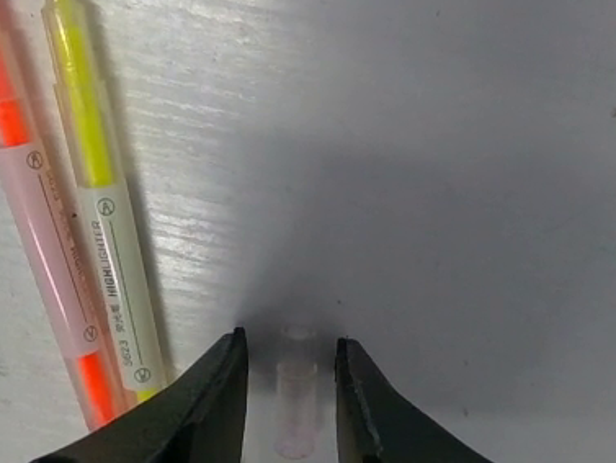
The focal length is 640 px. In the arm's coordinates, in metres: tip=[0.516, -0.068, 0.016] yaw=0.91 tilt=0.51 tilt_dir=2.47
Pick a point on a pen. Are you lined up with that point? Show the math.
Pen: pixel (108, 220)
Where the gripper would land: (292, 345)
Gap right in the picture ≈ -0.039 m
Gap up in the picture ≈ 0.032 m
Picture right, in the arm's axes = (cos(yaw), sin(yaw)) = (cos(0.91), sin(0.91)) = (0.614, 0.790)
Picture up, in the arm's axes = (-sin(yaw), cos(yaw)) = (-0.790, 0.614)
Move = gap right · picture right + gap up · picture up = -0.039 · (0.614, 0.790) + 0.032 · (-0.790, 0.614) = (-0.049, -0.011) m
Target = tip + move = (0.516, -0.068) + (-0.049, -0.011) = (0.467, -0.079) m
Distance to move = √((-0.049)² + (-0.011)²) = 0.050 m
Lined up (within 0.02 m)? 0.050 ≥ 0.02, so no
